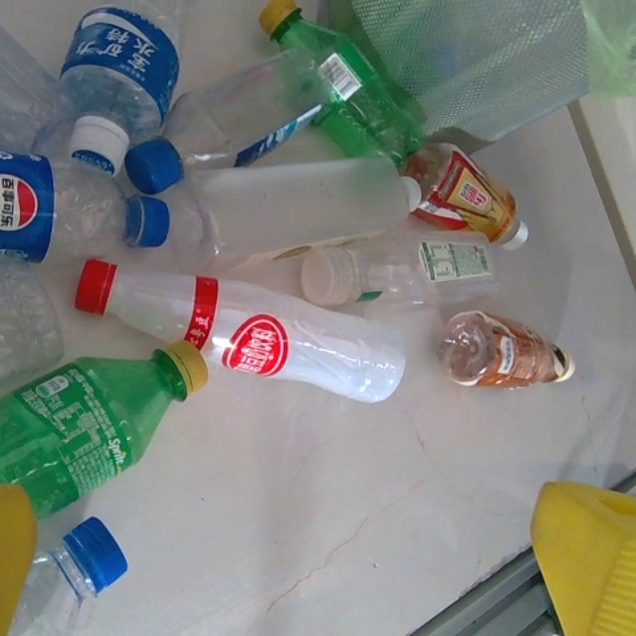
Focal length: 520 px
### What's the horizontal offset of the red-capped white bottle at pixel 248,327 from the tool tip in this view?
left 1.7 cm

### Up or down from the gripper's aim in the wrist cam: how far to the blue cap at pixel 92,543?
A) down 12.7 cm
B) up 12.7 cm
A

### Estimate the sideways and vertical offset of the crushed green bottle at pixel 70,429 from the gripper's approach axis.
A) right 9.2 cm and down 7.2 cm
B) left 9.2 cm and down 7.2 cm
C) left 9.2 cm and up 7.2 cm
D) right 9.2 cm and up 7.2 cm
B

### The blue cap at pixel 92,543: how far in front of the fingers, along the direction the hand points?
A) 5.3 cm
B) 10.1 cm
B

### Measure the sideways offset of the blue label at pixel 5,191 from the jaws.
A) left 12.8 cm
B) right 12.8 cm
A

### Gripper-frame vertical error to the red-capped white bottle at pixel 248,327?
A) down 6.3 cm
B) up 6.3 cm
A

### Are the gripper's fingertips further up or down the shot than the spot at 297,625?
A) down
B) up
B

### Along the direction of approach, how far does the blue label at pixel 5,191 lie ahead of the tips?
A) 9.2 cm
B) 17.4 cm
B

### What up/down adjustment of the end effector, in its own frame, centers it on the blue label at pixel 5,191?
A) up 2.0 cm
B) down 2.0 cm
A

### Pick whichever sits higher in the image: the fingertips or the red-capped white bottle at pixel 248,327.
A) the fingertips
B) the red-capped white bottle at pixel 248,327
B

